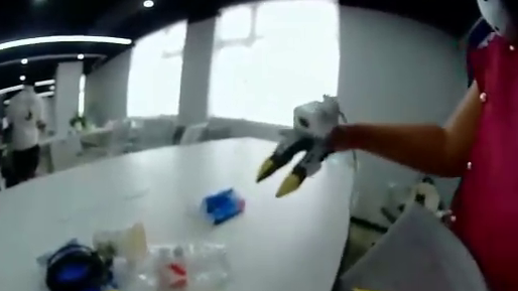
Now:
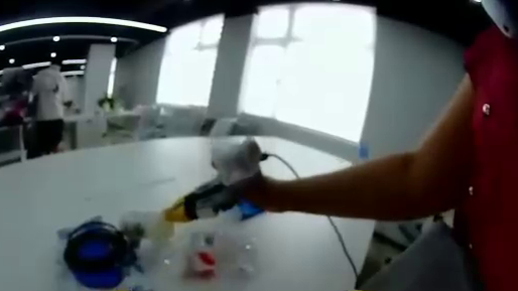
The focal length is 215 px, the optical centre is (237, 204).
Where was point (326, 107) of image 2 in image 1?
[295, 101]
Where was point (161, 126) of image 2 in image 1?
[133, 139]
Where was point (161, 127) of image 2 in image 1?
[133, 140]
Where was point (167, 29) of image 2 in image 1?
[132, 41]
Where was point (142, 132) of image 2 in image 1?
[115, 147]
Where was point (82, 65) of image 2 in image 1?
[51, 86]
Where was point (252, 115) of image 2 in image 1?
[222, 118]
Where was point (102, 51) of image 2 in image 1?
[70, 70]
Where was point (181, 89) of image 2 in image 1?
[151, 99]
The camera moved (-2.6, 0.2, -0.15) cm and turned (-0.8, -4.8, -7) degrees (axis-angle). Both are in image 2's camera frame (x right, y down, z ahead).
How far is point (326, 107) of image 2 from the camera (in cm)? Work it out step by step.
Same point in image 1: (295, 101)
Lens distortion: too large to triangulate
Depth ~ 213.9 cm
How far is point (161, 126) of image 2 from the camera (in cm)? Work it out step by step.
Same point in image 1: (133, 139)
Lens distortion: too large to triangulate
Depth ~ 269.3 cm
